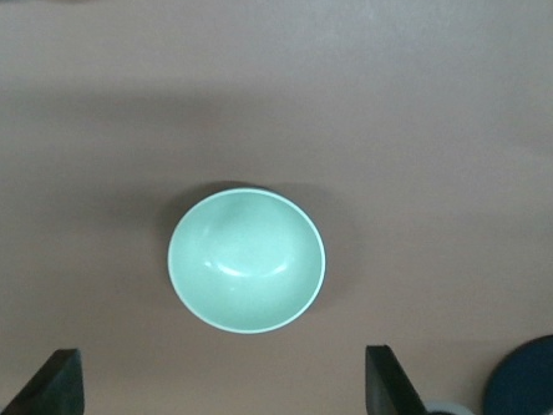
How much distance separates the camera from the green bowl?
In this image, the depth of the green bowl is roughly 46.8 centimeters.

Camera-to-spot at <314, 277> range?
The camera is separated from the spot at <314, 277> by 44.6 centimeters.

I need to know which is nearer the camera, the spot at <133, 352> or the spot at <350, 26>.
For the spot at <133, 352> versus the spot at <350, 26>, closer to the camera is the spot at <350, 26>.

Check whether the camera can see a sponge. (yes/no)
No

